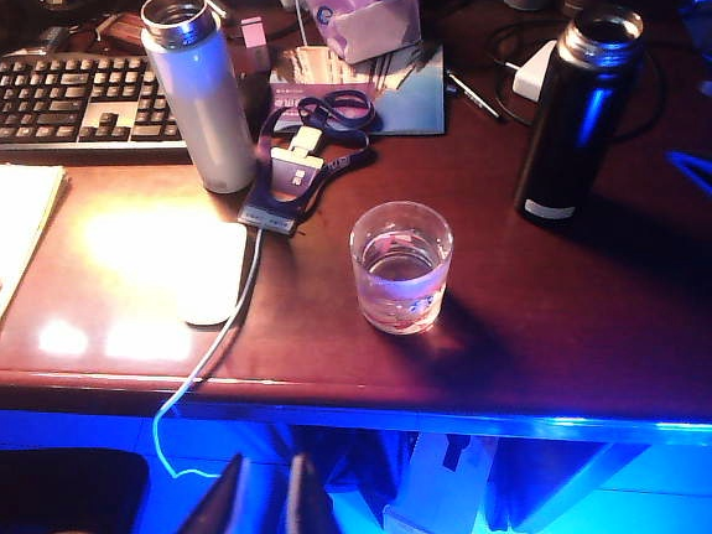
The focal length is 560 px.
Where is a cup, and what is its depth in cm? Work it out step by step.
Position in the image: (401, 264)
Edges: (394, 201), (416, 333)
Apparent span = √((416 - 394)² + (333 - 201)²) = 134 px
True span ≈ 11.5 cm
Distance = focal length × true span / apparent span = 560 × 11.5 / 134 = 48.1 cm
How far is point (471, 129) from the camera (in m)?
0.622
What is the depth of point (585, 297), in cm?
49.2
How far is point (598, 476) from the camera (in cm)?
72.9
